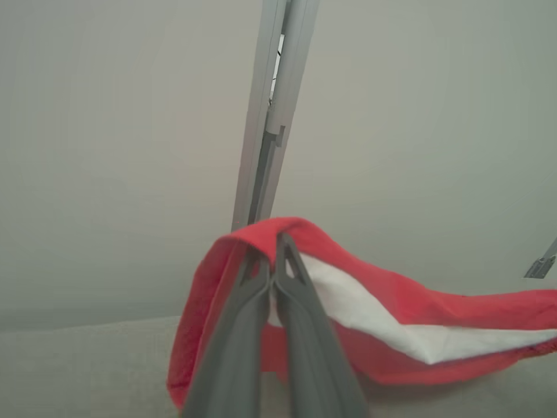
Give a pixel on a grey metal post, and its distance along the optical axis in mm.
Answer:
(270, 116), 464 mm

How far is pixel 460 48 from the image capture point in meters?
0.501

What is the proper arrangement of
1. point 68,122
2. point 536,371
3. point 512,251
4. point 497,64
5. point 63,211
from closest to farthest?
point 536,371 < point 68,122 < point 63,211 < point 497,64 < point 512,251

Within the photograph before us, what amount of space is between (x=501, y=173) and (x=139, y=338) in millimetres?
811

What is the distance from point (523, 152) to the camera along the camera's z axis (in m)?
0.662

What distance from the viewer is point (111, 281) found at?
494 millimetres

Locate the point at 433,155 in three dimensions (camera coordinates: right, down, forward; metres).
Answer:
(0.320, -0.111, 0.591)

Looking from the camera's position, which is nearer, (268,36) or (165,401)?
(165,401)

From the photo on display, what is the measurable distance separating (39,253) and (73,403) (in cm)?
35.8

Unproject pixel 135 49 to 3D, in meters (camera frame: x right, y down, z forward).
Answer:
(-0.179, -0.200, 0.358)

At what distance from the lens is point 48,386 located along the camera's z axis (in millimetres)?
180

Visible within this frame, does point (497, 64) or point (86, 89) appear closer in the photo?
point (86, 89)

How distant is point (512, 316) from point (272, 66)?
407mm

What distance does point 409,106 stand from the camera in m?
0.525

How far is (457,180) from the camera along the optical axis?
25.36 inches

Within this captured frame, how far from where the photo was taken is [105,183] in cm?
41.8

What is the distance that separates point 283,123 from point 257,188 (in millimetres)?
121

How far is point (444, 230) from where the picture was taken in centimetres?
71.3

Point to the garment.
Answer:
(426, 313)
